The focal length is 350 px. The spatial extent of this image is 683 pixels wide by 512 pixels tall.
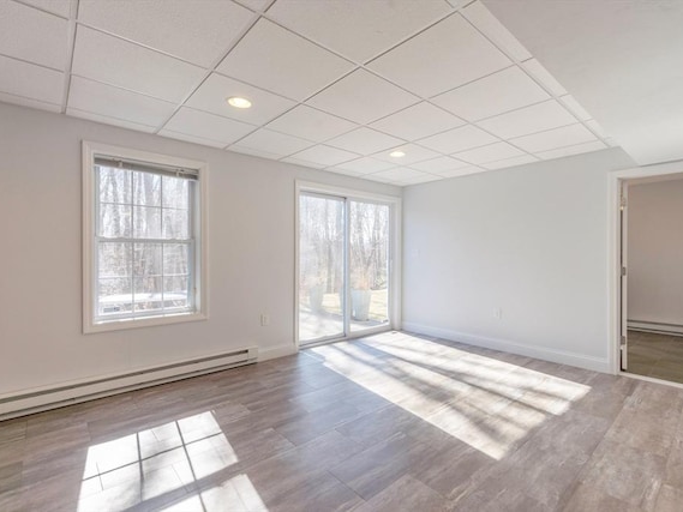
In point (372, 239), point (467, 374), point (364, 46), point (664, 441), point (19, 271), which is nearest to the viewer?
point (364, 46)

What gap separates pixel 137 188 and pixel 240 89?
1.74 metres

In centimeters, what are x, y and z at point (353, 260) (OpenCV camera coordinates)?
(20, 7, 537)

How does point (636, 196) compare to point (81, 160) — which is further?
point (636, 196)

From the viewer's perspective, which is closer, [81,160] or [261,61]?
[261,61]

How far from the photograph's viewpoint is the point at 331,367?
3.97 meters

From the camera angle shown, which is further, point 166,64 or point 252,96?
point 252,96

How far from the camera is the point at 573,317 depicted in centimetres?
396

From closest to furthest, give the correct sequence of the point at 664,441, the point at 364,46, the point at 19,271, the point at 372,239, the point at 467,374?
the point at 364,46
the point at 664,441
the point at 19,271
the point at 467,374
the point at 372,239

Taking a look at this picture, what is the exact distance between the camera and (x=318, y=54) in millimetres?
2020

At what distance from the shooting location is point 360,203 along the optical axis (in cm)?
545

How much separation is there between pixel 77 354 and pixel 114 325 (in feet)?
1.13

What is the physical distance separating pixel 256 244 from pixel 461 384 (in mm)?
2742

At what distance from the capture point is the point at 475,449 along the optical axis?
2.30 m

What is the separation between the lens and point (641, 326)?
585 cm

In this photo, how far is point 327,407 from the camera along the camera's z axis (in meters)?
2.96

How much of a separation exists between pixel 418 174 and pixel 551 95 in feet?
8.34

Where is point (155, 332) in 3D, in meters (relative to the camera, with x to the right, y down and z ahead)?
(-1.83, 0.76, 3.54)

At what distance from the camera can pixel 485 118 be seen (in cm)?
288

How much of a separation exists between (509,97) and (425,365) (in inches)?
113

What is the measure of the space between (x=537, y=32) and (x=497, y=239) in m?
3.51

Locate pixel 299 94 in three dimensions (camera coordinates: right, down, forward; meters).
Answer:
(-0.30, -1.16, 2.52)

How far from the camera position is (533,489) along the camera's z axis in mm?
1895
